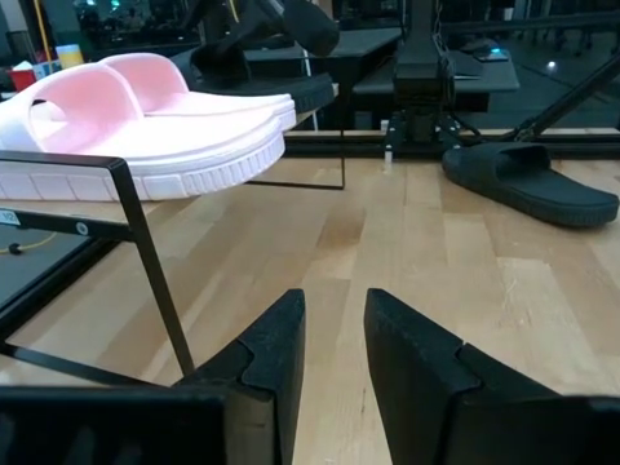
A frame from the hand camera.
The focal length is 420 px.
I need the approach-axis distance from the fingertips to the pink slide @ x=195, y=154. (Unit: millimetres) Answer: 126 millimetres from the fingertips.
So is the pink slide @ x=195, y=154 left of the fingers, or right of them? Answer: Left for the pink slide @ x=195, y=154.
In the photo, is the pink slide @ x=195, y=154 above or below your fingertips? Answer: The pink slide @ x=195, y=154 appears above the fingertips in the photo.
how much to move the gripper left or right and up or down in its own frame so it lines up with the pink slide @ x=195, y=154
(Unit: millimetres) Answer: The gripper should go 65 millimetres to the left and 21 millimetres up.
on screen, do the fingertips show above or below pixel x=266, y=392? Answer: In the shot, the fingertips are above pixel x=266, y=392.
